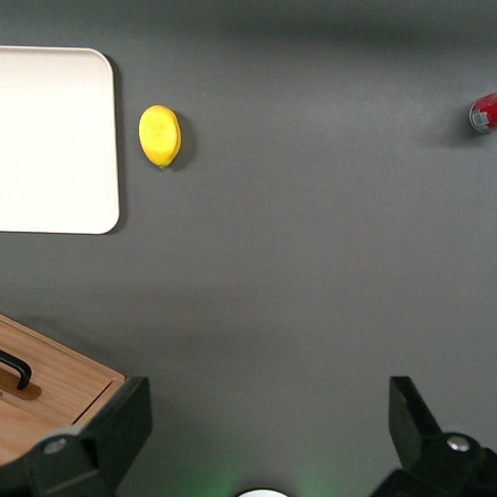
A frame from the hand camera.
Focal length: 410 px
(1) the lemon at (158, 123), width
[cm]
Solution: 6 centimeters
